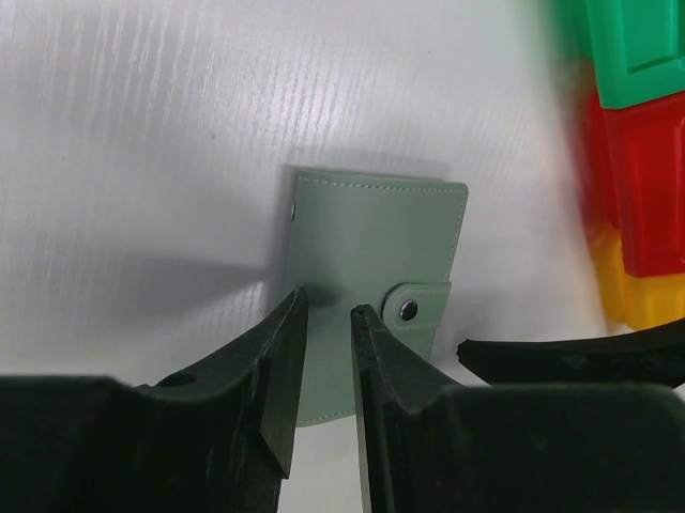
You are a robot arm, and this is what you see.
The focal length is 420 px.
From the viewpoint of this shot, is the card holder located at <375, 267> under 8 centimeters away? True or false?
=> false
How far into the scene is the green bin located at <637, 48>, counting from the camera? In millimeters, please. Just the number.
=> 167
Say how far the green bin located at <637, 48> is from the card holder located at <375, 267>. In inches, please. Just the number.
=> 5.4
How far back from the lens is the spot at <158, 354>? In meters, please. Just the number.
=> 0.149
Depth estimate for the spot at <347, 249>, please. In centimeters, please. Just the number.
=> 15.4
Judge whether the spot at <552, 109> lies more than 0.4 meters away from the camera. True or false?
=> false
